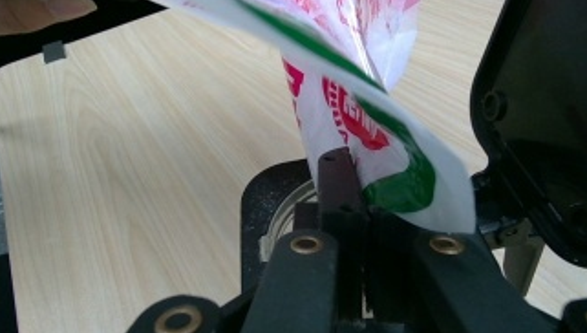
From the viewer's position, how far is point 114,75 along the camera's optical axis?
0.391 metres

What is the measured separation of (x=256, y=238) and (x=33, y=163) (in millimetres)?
259

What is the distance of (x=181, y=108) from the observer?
335 mm

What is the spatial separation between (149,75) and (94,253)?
19.7 centimetres

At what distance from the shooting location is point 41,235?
258mm

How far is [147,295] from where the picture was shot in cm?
21.5

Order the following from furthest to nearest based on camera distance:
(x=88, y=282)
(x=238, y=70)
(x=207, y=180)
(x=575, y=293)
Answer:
(x=238, y=70) > (x=207, y=180) > (x=88, y=282) > (x=575, y=293)

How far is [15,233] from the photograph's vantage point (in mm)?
262

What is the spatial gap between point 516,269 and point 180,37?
400 mm

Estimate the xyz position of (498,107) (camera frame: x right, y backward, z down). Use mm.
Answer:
(66, -123, -19)

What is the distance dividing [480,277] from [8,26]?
0.587 feet

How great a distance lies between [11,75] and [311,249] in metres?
0.465

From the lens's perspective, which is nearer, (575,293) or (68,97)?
(575,293)

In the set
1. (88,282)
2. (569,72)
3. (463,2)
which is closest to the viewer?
(569,72)

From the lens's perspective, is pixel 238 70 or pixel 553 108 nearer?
pixel 553 108

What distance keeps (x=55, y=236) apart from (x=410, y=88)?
267mm

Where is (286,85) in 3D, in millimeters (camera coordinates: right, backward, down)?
(-6, -339, -69)

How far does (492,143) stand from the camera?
0.128 metres

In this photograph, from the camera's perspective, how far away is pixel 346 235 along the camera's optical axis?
7.8 cm

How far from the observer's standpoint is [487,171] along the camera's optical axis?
12.8 centimetres

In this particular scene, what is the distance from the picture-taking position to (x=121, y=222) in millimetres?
255

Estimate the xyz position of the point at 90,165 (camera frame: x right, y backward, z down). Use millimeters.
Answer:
(-147, -299, -1)

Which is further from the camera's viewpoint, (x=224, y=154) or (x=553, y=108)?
(x=224, y=154)
